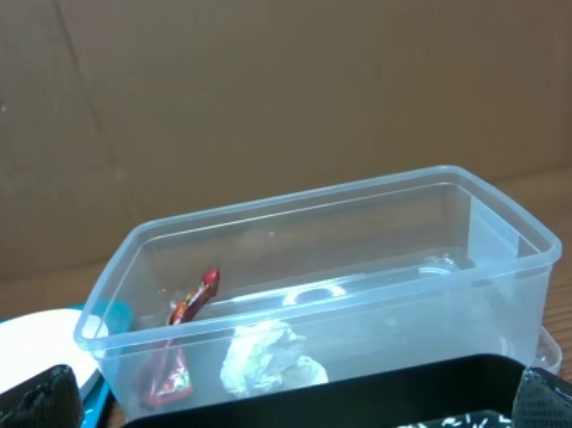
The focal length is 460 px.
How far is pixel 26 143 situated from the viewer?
0.566 m

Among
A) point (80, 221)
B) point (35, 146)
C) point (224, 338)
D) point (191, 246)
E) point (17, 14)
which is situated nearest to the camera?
point (224, 338)

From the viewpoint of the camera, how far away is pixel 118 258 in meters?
0.372

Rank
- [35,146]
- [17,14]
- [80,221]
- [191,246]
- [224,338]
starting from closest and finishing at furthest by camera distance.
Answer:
1. [224,338]
2. [191,246]
3. [17,14]
4. [35,146]
5. [80,221]

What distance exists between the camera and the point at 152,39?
0.533m

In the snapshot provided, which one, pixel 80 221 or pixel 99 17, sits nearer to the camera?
pixel 99 17

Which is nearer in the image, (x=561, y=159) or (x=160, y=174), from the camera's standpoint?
(x=160, y=174)

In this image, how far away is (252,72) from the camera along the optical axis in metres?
0.558

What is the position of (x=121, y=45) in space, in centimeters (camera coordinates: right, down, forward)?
(-18.9, -19.4, 53.1)

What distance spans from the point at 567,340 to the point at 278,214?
263 mm

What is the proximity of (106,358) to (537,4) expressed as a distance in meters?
0.615

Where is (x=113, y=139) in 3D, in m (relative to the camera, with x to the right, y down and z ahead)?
(-0.215, -0.093, 0.574)

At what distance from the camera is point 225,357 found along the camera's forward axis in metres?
0.292

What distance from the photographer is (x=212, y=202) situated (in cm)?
62.2

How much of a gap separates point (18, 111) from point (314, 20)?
0.368 m

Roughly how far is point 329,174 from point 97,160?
11.84 inches

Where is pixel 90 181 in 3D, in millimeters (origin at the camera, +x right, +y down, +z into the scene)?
(-252, -42, 594)

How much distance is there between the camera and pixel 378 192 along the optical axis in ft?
1.436

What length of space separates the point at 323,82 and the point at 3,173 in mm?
418

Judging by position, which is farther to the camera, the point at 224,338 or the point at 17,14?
the point at 17,14

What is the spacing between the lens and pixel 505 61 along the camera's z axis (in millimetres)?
583

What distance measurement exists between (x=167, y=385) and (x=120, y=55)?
39.7 centimetres

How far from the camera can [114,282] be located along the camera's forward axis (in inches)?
13.81
